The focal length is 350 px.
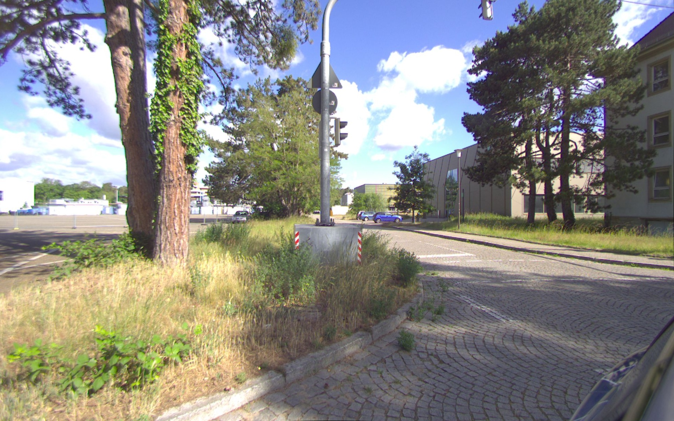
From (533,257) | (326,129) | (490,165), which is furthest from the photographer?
(490,165)

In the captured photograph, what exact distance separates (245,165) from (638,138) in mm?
32474

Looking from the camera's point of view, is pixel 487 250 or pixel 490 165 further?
pixel 490 165

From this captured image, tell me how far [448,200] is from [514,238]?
35.5 meters

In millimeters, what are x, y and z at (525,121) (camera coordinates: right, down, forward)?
(12575, -5342, 22675)

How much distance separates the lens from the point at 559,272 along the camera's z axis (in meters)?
8.40

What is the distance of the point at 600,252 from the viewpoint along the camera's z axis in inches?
487

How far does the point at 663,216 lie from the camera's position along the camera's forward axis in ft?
75.3

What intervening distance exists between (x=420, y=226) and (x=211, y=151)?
28.3 metres

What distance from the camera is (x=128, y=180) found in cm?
773

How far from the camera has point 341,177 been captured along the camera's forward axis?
1484 inches

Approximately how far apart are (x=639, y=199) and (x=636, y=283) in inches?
921

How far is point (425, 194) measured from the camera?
1324 inches

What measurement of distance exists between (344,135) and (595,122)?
29.2m

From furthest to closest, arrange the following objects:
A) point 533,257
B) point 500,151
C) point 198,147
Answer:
1. point 500,151
2. point 533,257
3. point 198,147

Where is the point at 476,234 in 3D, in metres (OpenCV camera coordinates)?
(8.33, 1.56, 20.11)

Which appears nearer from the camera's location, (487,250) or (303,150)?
(487,250)

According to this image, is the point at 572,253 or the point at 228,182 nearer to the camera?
the point at 572,253

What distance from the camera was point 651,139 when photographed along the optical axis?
2361 centimetres

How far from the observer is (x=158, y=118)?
6.68m

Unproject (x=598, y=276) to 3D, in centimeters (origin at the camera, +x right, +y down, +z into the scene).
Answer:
(594, 150, 778)

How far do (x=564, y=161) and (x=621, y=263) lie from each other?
1386 centimetres

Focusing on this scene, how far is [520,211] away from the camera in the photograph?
38.8 m
